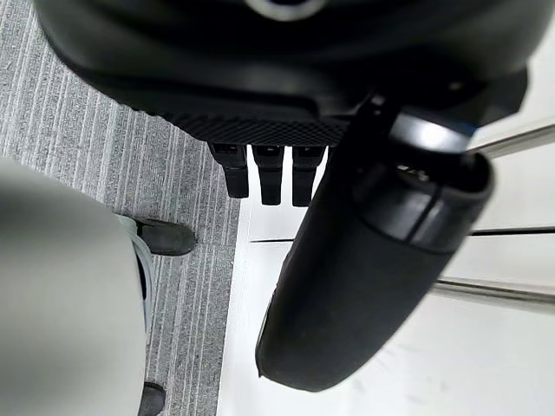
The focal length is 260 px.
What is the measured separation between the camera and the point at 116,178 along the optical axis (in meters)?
0.506

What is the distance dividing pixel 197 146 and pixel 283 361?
57.3 centimetres

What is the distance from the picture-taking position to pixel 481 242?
12.6 centimetres

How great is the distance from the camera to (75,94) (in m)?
0.488

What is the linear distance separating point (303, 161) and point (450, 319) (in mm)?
112

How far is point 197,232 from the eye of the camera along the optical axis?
558 mm

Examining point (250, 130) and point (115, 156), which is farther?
point (115, 156)

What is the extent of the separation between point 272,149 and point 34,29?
0.669 m

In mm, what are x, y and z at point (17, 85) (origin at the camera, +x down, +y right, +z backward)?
(-244, -492, -454)

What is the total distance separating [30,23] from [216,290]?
626 millimetres

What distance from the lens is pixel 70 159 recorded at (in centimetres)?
47.9

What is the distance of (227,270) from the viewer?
1.904 feet

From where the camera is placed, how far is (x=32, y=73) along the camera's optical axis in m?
0.464

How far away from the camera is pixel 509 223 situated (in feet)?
0.384

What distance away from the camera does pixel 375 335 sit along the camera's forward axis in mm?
58

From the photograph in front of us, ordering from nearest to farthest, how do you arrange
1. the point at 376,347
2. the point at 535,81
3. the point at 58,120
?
1. the point at 376,347
2. the point at 535,81
3. the point at 58,120

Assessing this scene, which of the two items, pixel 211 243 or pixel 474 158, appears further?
pixel 211 243

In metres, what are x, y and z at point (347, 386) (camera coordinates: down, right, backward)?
(0.129, 0.044, -0.200)

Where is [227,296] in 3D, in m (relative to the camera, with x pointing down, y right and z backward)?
(0.170, -0.139, -0.578)

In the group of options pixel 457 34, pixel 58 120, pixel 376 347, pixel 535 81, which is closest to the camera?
pixel 457 34

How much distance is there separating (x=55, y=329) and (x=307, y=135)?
175 mm

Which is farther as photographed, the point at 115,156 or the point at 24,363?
the point at 115,156

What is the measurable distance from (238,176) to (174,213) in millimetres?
450
